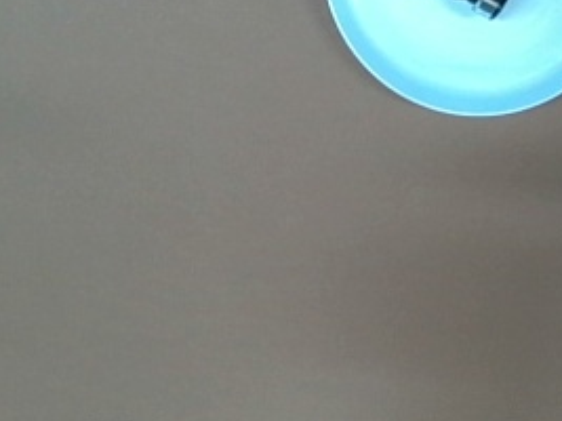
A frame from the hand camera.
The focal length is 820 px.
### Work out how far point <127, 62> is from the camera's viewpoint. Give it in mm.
roughly 535 millimeters

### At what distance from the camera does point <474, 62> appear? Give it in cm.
roughly 49 centimeters

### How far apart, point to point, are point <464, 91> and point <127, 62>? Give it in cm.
roughly 21 centimeters

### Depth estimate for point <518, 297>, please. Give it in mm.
roughly 541 millimeters

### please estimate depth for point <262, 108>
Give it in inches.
roughly 21 inches

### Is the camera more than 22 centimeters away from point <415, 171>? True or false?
true

